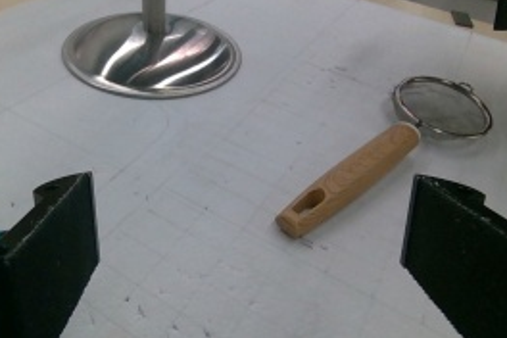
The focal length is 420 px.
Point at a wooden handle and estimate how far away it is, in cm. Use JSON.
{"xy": [363, 168], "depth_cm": 24.2}
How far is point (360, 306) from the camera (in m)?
0.197
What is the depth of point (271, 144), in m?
0.279
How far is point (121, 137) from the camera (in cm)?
27.1
